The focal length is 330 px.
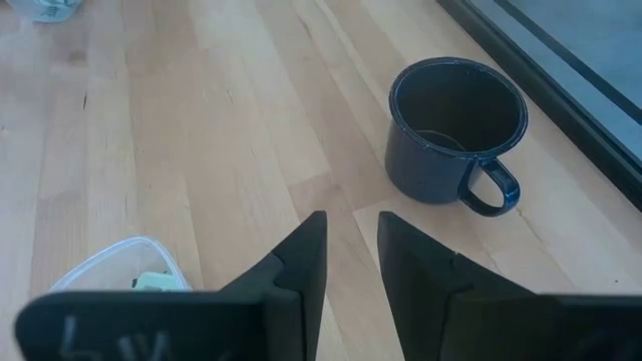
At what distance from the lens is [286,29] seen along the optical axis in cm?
43.9

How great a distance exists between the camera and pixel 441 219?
0.972ft

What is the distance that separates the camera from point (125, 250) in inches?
10.55

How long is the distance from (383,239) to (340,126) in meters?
0.27

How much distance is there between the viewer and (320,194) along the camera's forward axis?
1.024ft

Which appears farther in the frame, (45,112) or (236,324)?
(45,112)

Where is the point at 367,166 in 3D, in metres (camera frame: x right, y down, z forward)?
(0.045, -0.014, 0.326)

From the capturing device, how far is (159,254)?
0.26m

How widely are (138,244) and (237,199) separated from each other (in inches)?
3.55

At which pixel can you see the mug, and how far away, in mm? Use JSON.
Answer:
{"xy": [456, 131], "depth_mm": 316}

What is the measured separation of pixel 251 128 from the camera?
35.4 centimetres

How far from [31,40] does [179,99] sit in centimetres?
25.6

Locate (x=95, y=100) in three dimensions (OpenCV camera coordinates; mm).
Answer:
(-268, -95, 380)

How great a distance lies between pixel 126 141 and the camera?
0.35 metres

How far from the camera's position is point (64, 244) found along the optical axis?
0.956 ft

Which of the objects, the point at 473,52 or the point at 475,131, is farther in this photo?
the point at 473,52

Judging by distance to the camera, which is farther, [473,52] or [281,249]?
[473,52]

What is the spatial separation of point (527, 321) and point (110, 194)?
363 millimetres

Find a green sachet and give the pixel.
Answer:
(153, 284)
